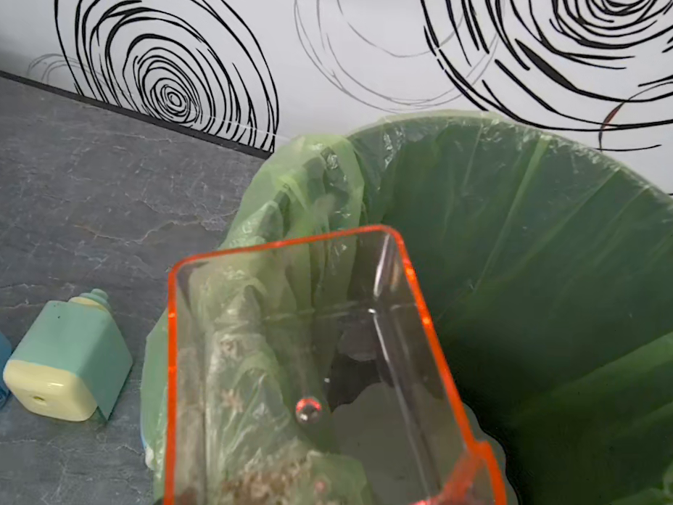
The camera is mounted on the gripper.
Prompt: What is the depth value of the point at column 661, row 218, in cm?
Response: 22 cm

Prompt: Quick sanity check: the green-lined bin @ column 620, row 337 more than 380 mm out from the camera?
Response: no

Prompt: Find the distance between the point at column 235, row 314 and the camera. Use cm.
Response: 12 cm

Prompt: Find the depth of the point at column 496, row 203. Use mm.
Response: 266 mm

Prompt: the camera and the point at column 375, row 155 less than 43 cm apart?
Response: yes

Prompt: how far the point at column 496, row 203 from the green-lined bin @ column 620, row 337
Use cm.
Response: 9 cm

